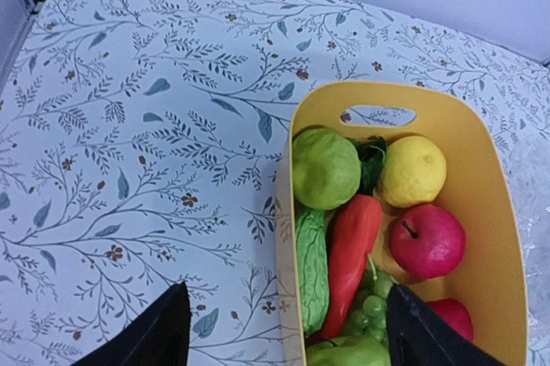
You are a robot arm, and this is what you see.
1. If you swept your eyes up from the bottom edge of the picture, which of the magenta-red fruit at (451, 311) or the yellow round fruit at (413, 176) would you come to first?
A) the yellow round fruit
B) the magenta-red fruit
B) the magenta-red fruit
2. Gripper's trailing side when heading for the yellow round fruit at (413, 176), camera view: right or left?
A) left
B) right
A) left
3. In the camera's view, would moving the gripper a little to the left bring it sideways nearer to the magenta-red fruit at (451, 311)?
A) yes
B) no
B) no
